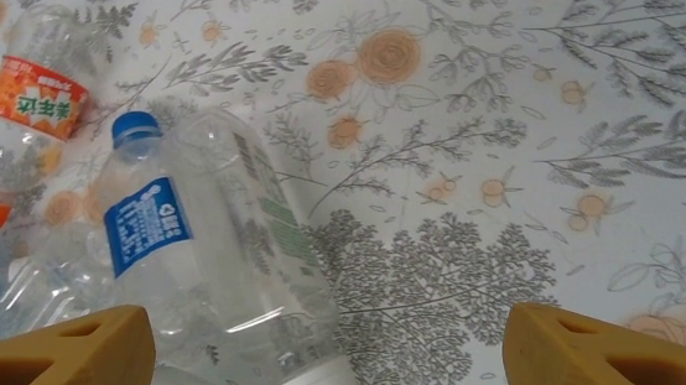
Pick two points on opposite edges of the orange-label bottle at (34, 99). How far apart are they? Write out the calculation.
True size ≈ 4.0 cm
Edges: (24, 124), (47, 69)
Size in the image = √((47 − 24)² + (124 − 69)²) = 60 px
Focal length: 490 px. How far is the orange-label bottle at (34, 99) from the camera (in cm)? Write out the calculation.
Distance = focal length × true size ÷ size in the image = 490 × 4.0 ÷ 60 = 32.7 cm
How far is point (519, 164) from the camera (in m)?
0.26
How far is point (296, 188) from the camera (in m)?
0.30
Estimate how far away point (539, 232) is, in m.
0.25
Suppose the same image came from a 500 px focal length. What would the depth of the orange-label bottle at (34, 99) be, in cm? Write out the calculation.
Distance = focal length × true size ÷ size in the image = 500 × 4.0 ÷ 60 = 33.3 cm
